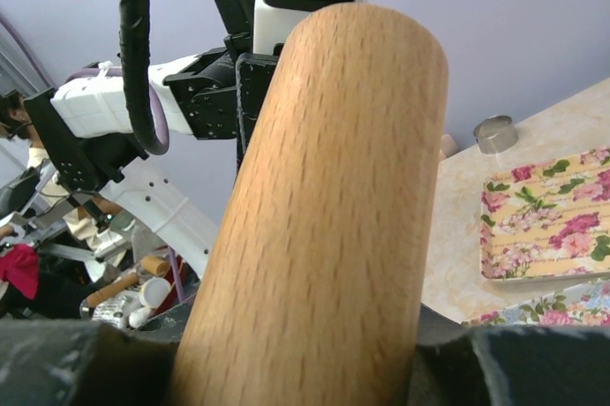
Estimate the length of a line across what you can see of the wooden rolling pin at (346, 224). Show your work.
Actual size ≈ 4.6 cm
Opposite edges: (232, 195), (427, 245)
Apparent size = sqrt((427 - 232)^2 + (245 - 195)^2) = 201 px
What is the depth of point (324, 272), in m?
0.073
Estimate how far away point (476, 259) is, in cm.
50.9
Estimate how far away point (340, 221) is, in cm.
7.7
